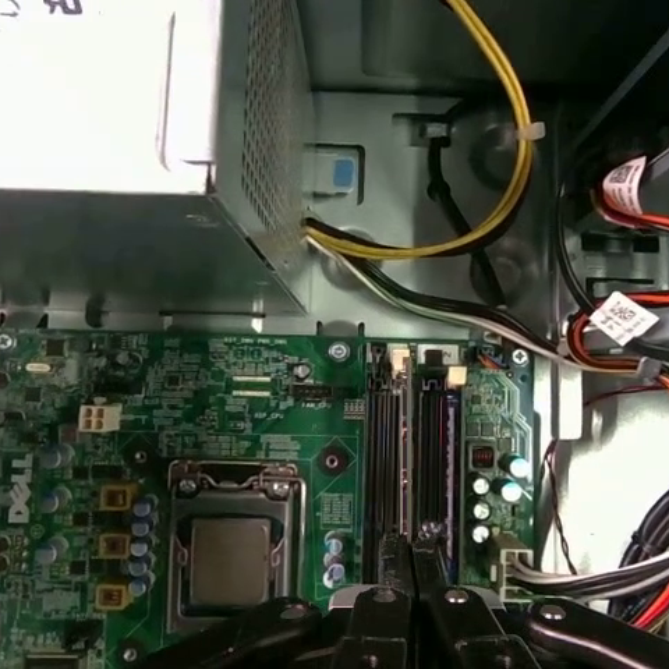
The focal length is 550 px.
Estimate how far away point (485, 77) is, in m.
0.23
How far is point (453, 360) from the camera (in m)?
0.22
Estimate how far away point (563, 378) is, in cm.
22.7
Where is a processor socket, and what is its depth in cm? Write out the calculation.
Pixel: (232, 558)
Opposite edges: (174, 546), (300, 547)
Apparent size = sqrt((300 - 174)^2 + (547 - 546)^2) = 126 px
Physical size: about 4.8 cm
Distance from the camera = focal length * physical size / apparent size = 550 * 4.8 / 126 = 21.0 cm
